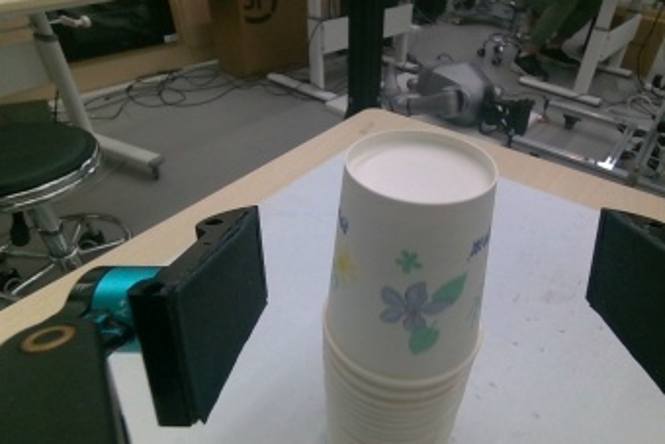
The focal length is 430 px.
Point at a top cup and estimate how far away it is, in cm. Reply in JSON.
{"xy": [419, 175], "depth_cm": 15.1}
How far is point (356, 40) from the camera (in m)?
1.282
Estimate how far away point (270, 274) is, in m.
0.359
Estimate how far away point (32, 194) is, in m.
0.809
